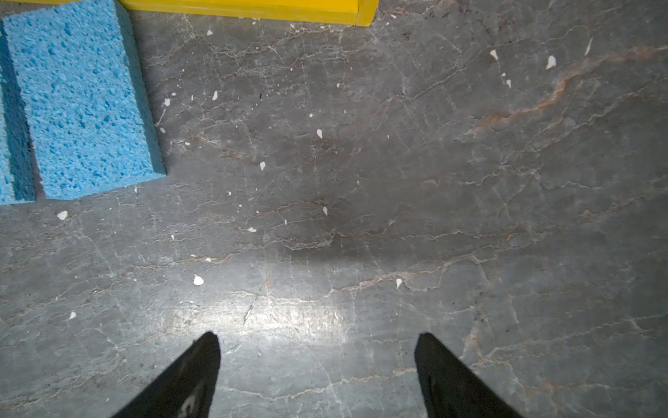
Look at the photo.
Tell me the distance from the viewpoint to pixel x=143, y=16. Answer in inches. 7.1 in
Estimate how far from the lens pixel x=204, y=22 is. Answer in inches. 7.1 in
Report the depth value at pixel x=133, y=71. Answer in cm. 17.0 cm
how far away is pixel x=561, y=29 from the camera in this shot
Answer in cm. 18.9 cm
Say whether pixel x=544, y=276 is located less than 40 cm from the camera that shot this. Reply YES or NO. YES
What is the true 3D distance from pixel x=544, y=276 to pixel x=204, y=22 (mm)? 330 mm
